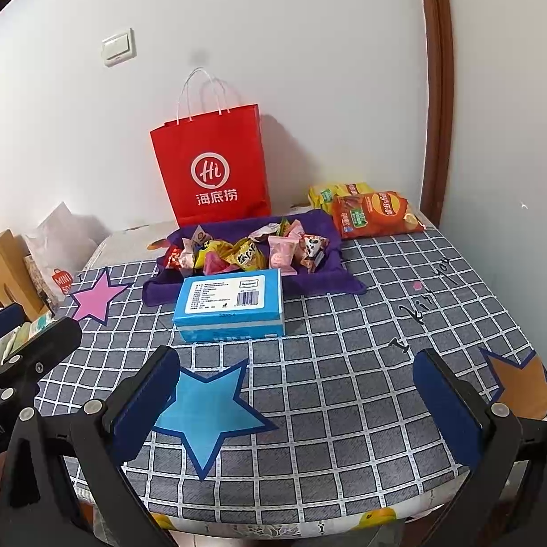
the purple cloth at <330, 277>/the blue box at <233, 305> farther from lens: The purple cloth.
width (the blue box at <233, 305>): 98 millimetres.
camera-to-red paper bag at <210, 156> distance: 513 millimetres.
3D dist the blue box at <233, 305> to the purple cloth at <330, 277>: 160 millimetres.
